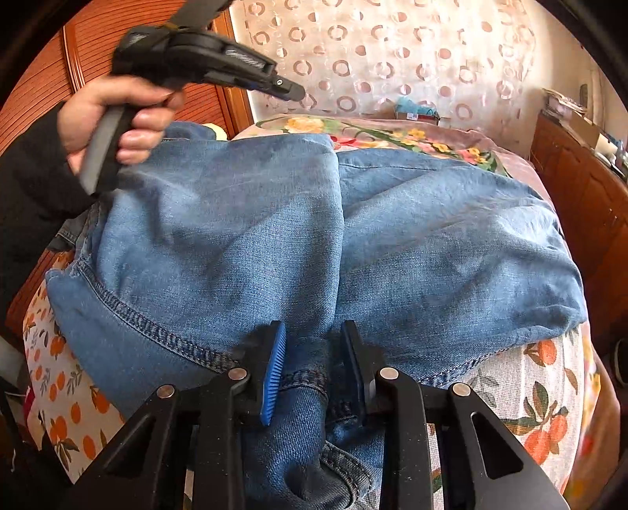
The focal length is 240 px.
Checking: how far is the point at [302, 57] from my camera right now (inches)?

55.7 inches.

How far does the camera sit from the point at [436, 317] (inches)?

4.7 inches.

What's the distance to the pants located at [243, 235] from the camera position (inches)? Don't guess: give "null" if it isn't shown.

5.9 inches.

